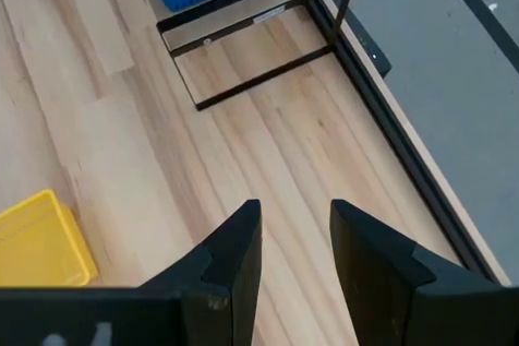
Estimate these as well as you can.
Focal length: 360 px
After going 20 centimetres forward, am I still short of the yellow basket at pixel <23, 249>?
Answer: Yes.
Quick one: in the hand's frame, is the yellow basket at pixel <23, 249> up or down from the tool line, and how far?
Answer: Shift 20.1 centimetres down.
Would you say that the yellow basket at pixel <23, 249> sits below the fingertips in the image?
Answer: Yes.
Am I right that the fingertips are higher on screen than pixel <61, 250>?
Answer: Yes.
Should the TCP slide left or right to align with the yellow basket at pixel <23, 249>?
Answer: For the yellow basket at pixel <23, 249>, it's left.
